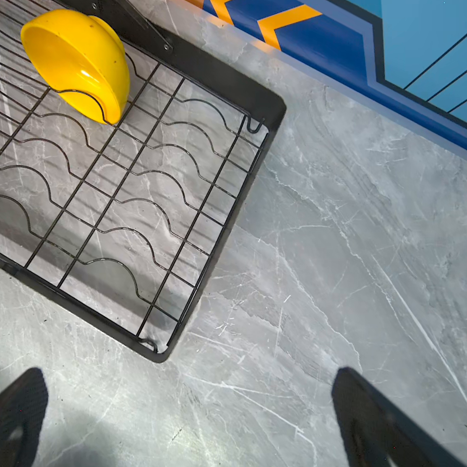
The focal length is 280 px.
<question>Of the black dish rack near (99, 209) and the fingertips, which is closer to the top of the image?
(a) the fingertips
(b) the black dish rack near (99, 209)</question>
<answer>b</answer>
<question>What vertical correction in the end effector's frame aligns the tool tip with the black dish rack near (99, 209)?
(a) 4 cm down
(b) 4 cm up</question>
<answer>a</answer>
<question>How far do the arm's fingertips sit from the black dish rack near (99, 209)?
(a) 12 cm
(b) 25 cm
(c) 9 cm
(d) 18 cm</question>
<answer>b</answer>
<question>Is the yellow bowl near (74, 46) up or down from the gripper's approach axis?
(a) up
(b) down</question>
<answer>a</answer>
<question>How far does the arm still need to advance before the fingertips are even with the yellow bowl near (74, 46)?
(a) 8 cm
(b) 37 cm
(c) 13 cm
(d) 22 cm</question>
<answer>d</answer>
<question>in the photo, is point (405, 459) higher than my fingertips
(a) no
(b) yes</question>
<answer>a</answer>
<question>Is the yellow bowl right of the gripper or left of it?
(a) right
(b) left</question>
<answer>b</answer>
